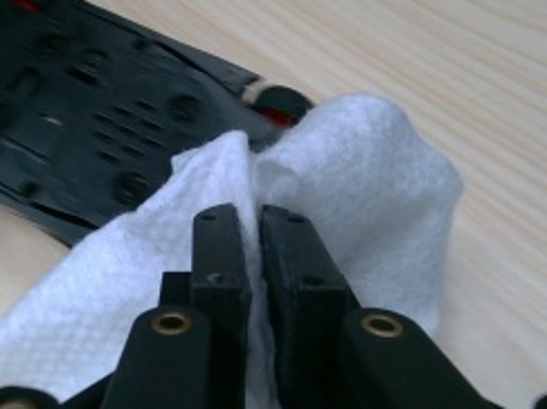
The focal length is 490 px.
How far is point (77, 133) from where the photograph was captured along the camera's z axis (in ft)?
0.409

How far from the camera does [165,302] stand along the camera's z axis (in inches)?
3.05

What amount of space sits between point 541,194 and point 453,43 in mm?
67

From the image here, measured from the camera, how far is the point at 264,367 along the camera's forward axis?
8.1cm

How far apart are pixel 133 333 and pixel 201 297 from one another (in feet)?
0.037

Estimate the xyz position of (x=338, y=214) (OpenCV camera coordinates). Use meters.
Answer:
(0.013, 0.002, 0.102)

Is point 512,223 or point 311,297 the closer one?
point 311,297

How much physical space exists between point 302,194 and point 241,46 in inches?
4.37

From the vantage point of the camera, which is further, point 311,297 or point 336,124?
point 336,124

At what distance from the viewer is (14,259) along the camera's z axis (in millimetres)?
140

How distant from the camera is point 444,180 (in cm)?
11.1

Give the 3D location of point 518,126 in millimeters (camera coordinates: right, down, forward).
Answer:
(78, -25, 171)

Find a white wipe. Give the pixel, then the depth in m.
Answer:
[350,196], 0.101 m

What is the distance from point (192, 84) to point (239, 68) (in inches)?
0.54

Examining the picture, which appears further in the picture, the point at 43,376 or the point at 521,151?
the point at 521,151

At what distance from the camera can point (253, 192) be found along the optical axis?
9.6 centimetres

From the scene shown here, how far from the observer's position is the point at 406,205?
0.353ft

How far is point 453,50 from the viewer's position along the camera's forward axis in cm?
19.0
